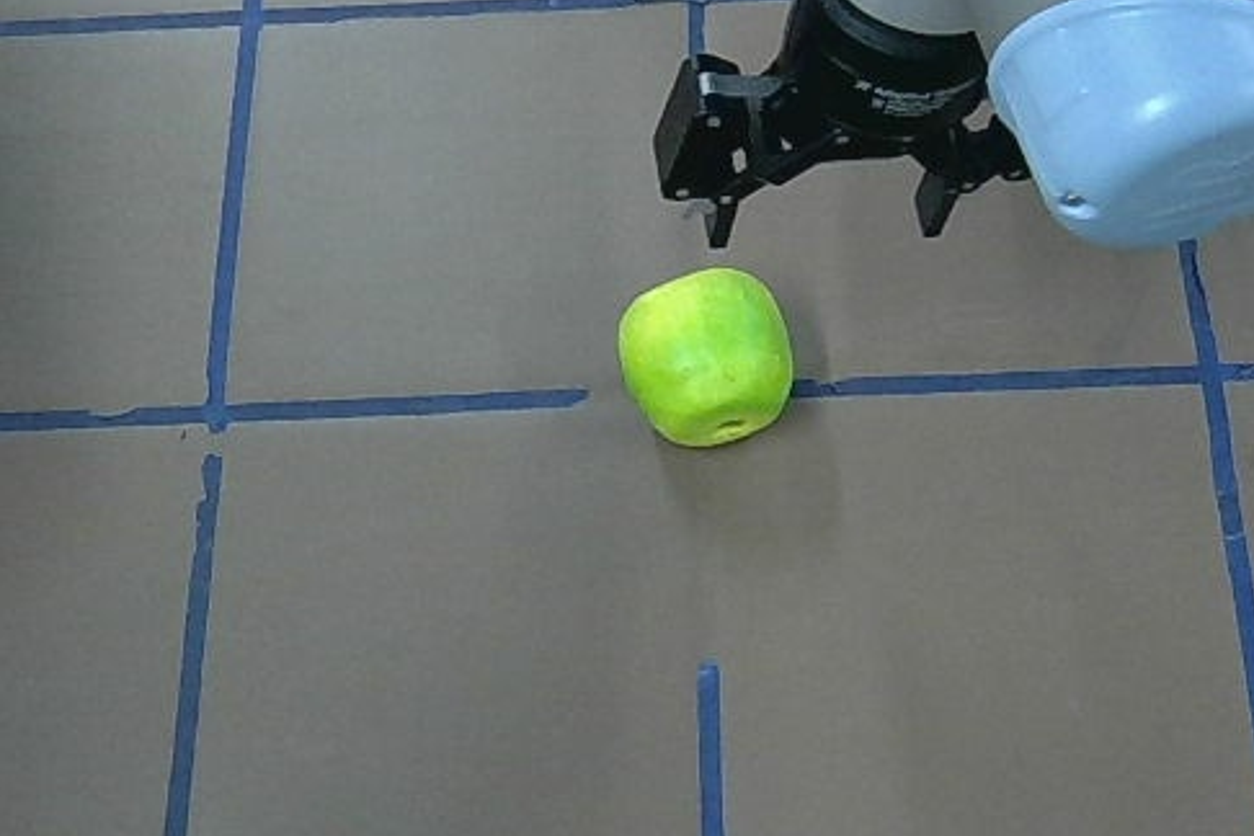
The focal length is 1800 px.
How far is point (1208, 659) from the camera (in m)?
0.817
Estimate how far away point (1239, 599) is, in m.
0.828
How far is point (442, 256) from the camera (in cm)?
92.5
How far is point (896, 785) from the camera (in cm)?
80.0
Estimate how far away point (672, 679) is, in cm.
82.7
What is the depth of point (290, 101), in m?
0.973
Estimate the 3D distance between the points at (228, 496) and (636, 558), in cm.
20.0
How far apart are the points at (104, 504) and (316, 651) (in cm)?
13.4
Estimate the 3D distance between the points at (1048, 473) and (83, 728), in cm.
46.7
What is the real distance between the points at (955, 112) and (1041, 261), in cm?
28.1
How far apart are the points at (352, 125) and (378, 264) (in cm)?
8.6
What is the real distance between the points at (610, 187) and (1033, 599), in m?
0.304
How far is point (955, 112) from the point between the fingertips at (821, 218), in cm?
13.0
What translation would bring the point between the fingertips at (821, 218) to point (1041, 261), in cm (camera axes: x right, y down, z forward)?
12.2, 0.6, 14.3
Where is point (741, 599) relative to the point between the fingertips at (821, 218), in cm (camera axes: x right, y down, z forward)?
-3.0, 16.9, 7.9
